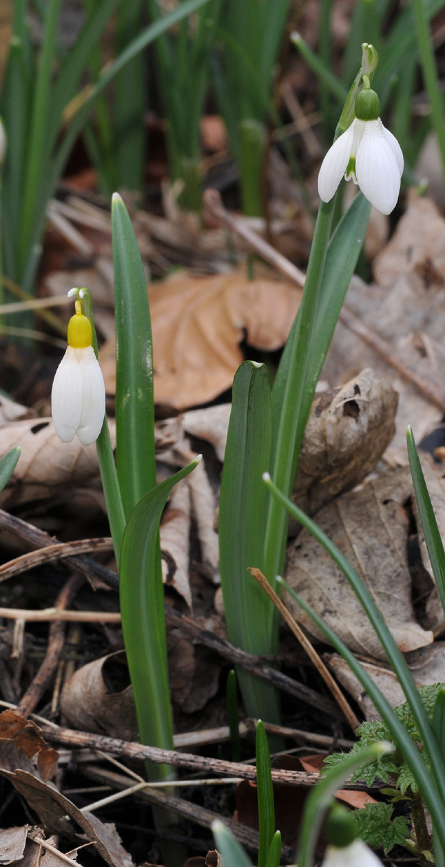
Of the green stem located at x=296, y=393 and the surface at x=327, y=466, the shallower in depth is the green stem located at x=296, y=393.
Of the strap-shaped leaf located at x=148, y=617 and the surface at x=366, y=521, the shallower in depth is the strap-shaped leaf located at x=148, y=617.
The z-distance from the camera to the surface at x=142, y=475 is 25.9 centimetres.
